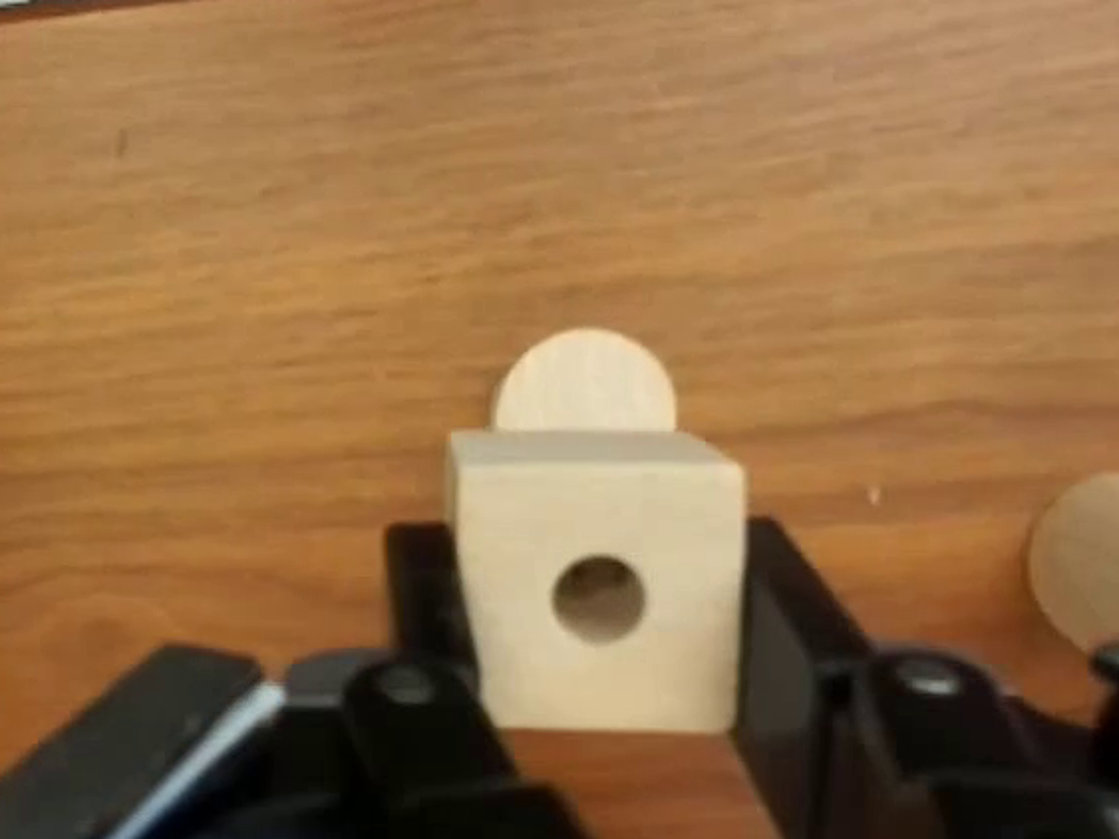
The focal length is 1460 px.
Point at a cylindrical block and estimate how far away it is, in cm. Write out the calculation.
Position in the image: (585, 384)
Edges: (504, 378), (671, 380)
Apparent size = √((671 − 504)² + (380 − 378)²) = 167 px
Real size ≈ 2.7 cm
Distance from the camera = focal length × real size / apparent size = 1460 × 2.7 / 167 = 23.6 cm
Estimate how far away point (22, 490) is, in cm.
27.6
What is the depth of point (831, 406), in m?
0.264
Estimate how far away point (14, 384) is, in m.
0.277
